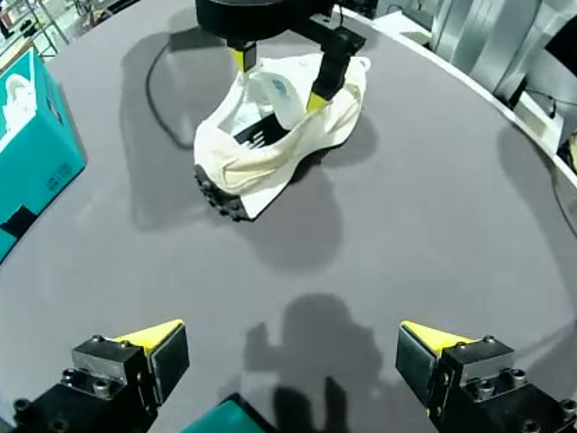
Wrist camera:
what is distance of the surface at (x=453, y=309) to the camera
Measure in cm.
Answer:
About 28.3 centimetres.
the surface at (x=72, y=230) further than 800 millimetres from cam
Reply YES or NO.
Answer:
NO.
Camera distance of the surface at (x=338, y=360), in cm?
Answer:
About 27.0 centimetres.
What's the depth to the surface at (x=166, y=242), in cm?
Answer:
About 33.0 centimetres.
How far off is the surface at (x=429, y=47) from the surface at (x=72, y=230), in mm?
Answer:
About 1066 millimetres.
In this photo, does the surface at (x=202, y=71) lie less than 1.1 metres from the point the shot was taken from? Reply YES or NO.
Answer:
YES.
